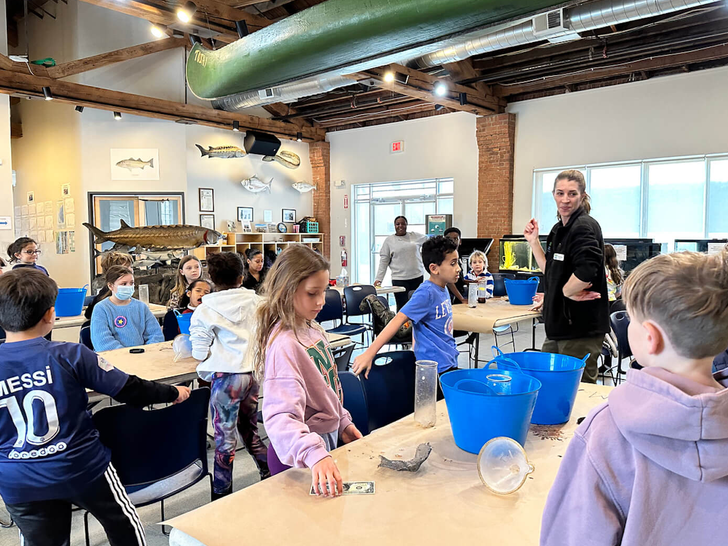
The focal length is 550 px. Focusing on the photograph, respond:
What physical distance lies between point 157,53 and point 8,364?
9192mm

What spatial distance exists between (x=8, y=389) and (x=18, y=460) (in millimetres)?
237

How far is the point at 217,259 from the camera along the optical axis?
315cm

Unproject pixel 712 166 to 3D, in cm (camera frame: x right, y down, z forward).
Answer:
(483, -147, 742)

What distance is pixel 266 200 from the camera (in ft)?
38.3

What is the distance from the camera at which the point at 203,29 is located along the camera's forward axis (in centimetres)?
561

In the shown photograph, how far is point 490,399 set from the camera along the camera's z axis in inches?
59.6

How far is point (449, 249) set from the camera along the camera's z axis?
9.46 feet

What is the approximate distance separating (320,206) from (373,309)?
7.94 meters

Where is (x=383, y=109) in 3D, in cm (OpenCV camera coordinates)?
(40, -322, 1080)

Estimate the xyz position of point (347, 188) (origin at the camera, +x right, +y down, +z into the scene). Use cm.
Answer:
(-35, -183, 1195)

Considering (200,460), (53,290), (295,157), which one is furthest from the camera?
(295,157)

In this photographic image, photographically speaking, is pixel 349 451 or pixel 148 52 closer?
pixel 349 451

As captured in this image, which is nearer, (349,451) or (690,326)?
(690,326)

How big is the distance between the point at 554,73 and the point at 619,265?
317cm

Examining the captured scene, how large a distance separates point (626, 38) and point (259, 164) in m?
7.21

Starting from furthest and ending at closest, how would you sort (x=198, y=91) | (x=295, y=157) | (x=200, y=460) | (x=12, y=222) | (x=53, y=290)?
1. (x=295, y=157)
2. (x=12, y=222)
3. (x=200, y=460)
4. (x=53, y=290)
5. (x=198, y=91)

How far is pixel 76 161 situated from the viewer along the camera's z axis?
908cm

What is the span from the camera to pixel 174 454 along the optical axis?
2.26 metres

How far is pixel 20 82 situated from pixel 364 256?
6.69 meters

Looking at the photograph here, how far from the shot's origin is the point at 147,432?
215 cm

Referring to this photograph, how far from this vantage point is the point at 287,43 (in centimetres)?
57
